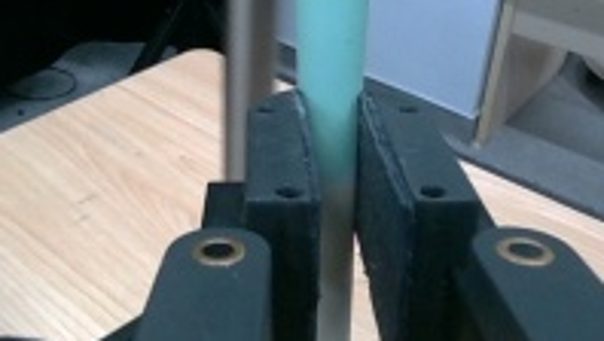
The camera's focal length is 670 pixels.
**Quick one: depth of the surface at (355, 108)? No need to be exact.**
Approximately 0.10 m.

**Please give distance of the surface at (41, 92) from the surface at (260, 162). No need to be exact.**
Looks like 1.93 m.

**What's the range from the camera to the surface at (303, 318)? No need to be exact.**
About 0.08 m.

